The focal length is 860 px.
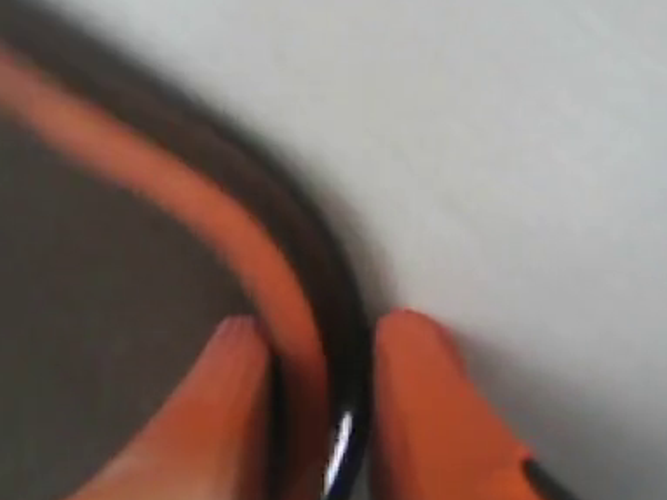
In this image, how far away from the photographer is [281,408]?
117 mm

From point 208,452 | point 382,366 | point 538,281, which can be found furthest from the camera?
point 538,281

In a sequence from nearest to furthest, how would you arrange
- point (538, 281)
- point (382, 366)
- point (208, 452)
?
point (208, 452) < point (382, 366) < point (538, 281)

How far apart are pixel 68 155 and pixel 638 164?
80 millimetres

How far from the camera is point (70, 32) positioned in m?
0.125

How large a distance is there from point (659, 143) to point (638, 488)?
51mm

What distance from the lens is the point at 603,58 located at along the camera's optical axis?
117mm

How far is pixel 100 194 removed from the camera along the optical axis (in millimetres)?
123

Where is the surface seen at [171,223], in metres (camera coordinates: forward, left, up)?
(0.123, 0.023, 0.004)

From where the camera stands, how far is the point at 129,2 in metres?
0.124

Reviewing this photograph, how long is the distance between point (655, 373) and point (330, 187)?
5.4 cm

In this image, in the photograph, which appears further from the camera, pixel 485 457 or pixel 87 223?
pixel 87 223

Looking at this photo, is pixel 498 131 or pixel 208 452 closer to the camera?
pixel 208 452

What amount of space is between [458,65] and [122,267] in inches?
2.23

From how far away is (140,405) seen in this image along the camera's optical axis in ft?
0.434

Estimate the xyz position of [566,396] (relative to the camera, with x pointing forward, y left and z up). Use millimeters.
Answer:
(129, -34, -21)

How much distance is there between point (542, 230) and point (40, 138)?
73 millimetres

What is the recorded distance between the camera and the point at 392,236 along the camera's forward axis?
0.127 m

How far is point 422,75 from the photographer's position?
0.396 ft

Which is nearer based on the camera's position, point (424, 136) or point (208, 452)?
point (208, 452)

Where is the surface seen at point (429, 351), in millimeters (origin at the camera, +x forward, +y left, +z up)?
(106, -12, -12)

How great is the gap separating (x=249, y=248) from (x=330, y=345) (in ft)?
0.057

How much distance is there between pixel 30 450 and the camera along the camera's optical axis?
13.6 cm
